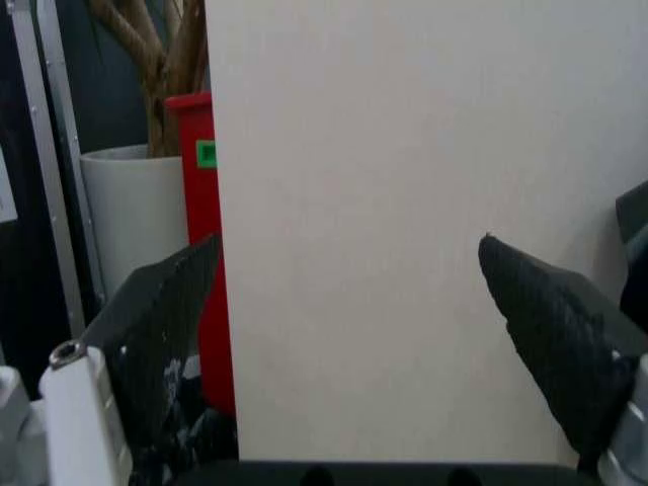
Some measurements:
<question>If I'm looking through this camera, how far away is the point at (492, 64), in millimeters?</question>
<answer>That's 350 mm.</answer>
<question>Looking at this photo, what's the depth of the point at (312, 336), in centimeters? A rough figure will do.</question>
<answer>I'd estimate 48 cm.</answer>
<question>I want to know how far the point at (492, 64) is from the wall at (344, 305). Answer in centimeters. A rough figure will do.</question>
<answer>I'd say 28 cm.</answer>
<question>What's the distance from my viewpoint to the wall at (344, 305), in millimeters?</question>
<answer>Estimated at 453 mm.</answer>
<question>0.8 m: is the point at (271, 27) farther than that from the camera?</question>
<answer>no</answer>
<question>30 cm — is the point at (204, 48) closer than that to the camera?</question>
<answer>no</answer>
